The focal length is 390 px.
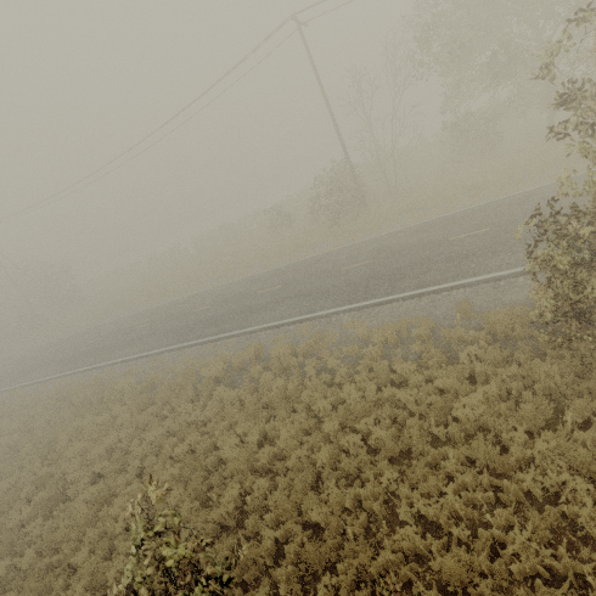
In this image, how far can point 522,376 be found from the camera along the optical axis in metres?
8.87

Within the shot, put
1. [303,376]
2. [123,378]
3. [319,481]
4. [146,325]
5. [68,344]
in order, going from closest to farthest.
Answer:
[319,481] → [303,376] → [123,378] → [146,325] → [68,344]

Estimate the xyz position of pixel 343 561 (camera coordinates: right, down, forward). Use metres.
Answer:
(0.83, 4.80, 7.09)

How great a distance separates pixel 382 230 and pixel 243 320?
935 cm

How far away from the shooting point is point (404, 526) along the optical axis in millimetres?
7155

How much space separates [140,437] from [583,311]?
536 inches

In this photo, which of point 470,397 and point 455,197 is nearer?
point 470,397

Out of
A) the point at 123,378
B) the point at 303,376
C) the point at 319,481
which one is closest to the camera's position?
the point at 319,481

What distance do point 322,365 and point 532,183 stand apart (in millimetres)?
13867

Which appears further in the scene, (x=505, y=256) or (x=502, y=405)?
(x=505, y=256)

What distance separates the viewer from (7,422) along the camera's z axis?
20256 millimetres

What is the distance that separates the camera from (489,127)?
23.2 metres

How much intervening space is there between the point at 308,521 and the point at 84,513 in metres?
6.98

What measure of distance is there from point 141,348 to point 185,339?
139 inches

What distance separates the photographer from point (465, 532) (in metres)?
6.29

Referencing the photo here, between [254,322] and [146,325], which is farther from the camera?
[146,325]

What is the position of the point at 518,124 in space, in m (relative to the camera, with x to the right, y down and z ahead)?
(16.00, -12.55, 27.98)

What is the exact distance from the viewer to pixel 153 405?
49.3 ft

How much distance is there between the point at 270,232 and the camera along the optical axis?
33.1m

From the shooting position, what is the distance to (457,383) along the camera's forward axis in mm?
8805

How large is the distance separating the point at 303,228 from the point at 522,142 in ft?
49.9

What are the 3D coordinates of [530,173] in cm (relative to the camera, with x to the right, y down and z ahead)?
(1167, -624, 1934)

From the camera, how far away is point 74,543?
33.6 feet
